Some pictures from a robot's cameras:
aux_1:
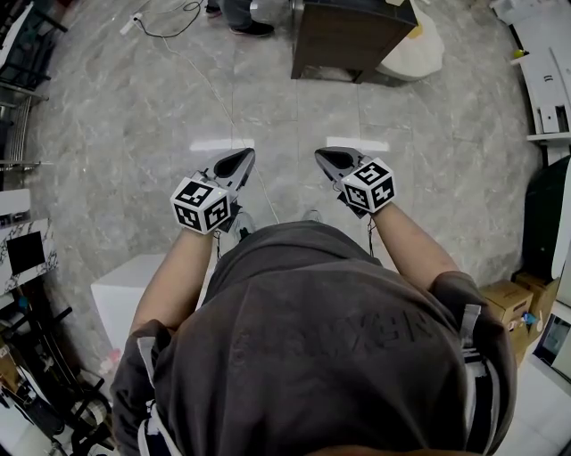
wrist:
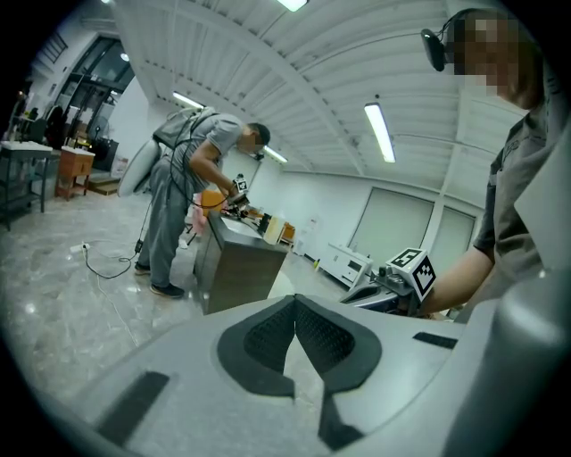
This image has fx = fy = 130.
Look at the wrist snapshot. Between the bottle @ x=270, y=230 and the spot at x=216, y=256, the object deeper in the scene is the bottle @ x=270, y=230.
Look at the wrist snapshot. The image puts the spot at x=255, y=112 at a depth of 2.51 m.
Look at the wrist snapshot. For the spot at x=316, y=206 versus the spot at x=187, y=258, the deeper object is the spot at x=316, y=206.
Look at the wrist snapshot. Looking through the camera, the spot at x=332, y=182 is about 3.91 m away.
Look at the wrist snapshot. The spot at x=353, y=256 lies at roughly 2.59 m from the camera.
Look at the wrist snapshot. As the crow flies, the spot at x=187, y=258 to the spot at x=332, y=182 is 4.02 m.
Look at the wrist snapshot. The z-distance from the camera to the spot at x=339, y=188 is 3.72 m.
